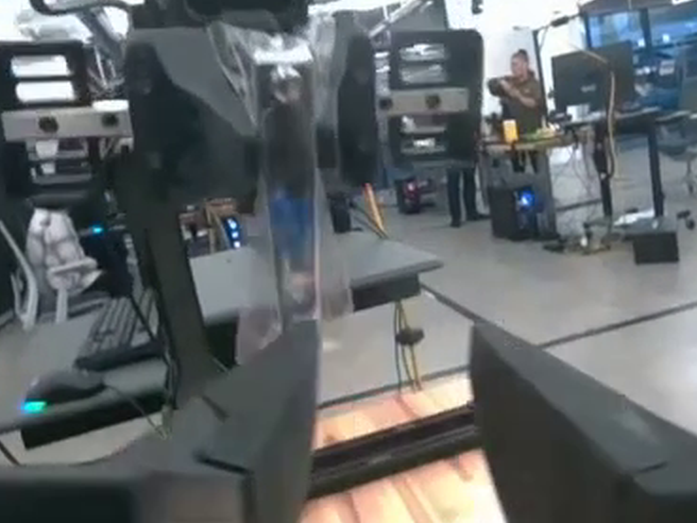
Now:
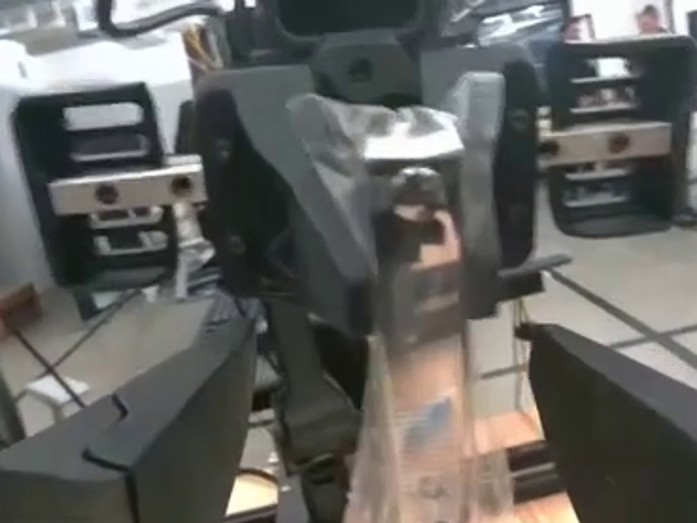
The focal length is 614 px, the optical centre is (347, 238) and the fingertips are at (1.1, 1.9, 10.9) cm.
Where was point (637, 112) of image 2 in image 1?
[449, 83]
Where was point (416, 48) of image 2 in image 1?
[289, 24]
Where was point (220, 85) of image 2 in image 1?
[144, 40]
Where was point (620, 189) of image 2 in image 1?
[440, 142]
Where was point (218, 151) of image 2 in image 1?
[142, 89]
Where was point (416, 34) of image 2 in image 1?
[293, 22]
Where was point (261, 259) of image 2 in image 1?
[173, 173]
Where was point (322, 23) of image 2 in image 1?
[221, 9]
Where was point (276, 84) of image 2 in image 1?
[188, 43]
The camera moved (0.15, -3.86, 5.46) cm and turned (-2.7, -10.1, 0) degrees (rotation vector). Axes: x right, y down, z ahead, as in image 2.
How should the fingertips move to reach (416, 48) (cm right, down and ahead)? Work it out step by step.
Same point in image 1: (289, 24)
Lens distortion: small
Corrected for the turn = (289, 24) rotated by (2.7, 10.1, 0) degrees = (397, -9)
Parallax in y = -9 − 48 = -57 px
Pixels from centre = -9 − 238 = -247 px
Depth = (focal length × move down − pixels from centre × move ahead) ÷ parallax = (614 × (-3.86) − (-247) × 5.46) ÷ (-57) = (-2370.04 − (-1348.62)) ÷ (-57) = -1021.42 ÷ (-57) = 17.9 cm
Right of the camera = (x − centre x) × depth ÷ focal length = (416 − 347) × 17.9 ÷ 614 = 2.0 cm
Down from the camera = (y − centre y) × depth ÷ focal length = (48 − 238) × 17.9 ÷ 614 = -5.5 cm
From the fingertips = (right, down, depth) − fingertips = (2.0, -5.5, 17.9) − (1.1, 1.9, 10.9) = (0.9, -7.4, 7.0) cm
Is that point where the fingertips would close? no
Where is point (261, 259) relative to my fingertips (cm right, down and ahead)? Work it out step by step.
Same point in image 1: (173, 173)
Lens distortion: small
Corrected for the turn = (173, 173) rotated by (2.7, 10.1, 0) degrees = (285, 146)
Parallax in y = 146 − 259 = -113 px
Pixels from centre = 146 − 238 = -92 px
Depth = (focal length × move down − pixels from centre × move ahead) ÷ parallax = (614 × (-3.86) − (-92) × 5.46) ÷ (-113) = (-2370.04 − (-502.32)) ÷ (-113) = -1867.72 ÷ (-113) = 16.5 cm
Right of the camera = (x − centre x) × depth ÷ focal length = (261 − 347) × 16.5 ÷ 614 = -2.3 cm
Down from the camera = (y − centre y) × depth ÷ focal length = (259 − 238) × 16.5 ÷ 614 = 0.6 cm
From the fingertips = (right, down, depth) − fingertips = (-2.3, 0.6, 16.5) − (1.1, 1.9, 10.9) = (-3.4, -1.3, 5.6) cm
Is that point where the fingertips would close? no
